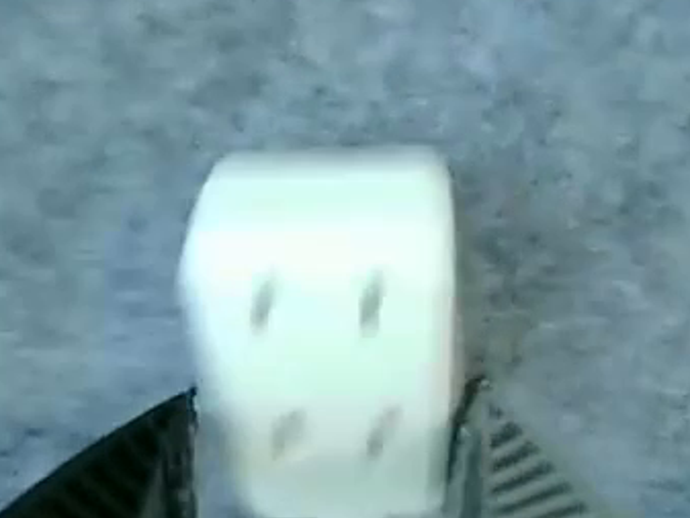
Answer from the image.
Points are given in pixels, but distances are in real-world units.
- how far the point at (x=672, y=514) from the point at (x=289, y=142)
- About 9.3 centimetres
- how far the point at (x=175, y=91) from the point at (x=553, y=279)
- About 5.9 centimetres
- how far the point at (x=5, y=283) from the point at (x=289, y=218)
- About 4.2 centimetres
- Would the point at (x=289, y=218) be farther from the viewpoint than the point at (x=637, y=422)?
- Nope
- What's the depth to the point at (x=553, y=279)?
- About 13.4 centimetres
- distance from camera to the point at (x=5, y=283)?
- About 11.8 centimetres
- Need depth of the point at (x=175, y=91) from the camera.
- About 11.1 centimetres
